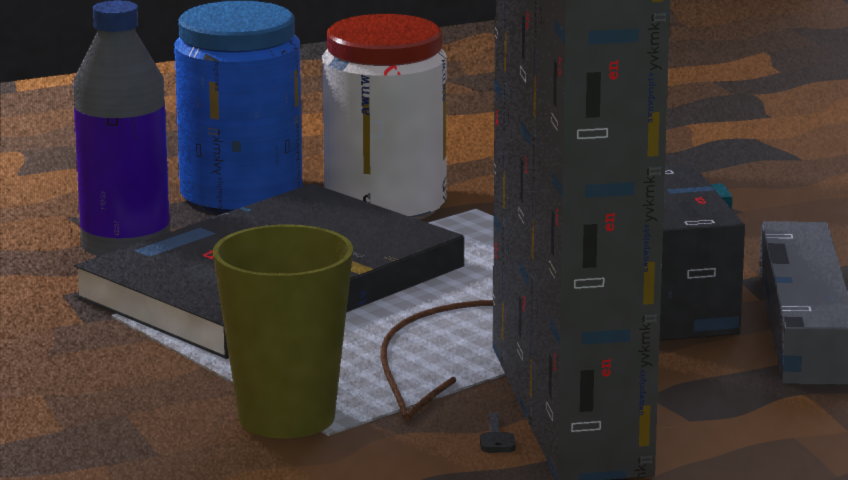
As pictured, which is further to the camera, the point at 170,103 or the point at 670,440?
the point at 170,103

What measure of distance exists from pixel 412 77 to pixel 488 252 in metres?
0.133

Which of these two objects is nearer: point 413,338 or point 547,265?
point 547,265

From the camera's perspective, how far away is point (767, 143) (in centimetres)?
207.7

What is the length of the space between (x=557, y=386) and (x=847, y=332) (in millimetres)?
228

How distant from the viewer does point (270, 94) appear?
1.904 metres

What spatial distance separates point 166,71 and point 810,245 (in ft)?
2.245

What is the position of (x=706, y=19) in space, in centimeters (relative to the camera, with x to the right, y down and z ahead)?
(24.9, -19.5, 238.8)

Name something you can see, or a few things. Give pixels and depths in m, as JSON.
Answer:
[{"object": "jar", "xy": [386, 112], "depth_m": 1.879}, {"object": "bottle", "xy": [120, 136], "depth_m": 1.823}]

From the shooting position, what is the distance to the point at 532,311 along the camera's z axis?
156.7cm

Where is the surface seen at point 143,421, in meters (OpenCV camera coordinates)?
(-0.167, 0.108, 1.609)

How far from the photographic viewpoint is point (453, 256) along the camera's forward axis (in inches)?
71.86

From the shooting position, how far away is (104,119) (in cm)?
181.9

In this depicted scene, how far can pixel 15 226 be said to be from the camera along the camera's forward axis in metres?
1.913

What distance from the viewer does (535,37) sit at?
1509 millimetres

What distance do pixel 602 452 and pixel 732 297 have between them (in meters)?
0.230

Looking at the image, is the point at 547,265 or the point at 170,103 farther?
the point at 170,103

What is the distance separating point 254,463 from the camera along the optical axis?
155.6 cm
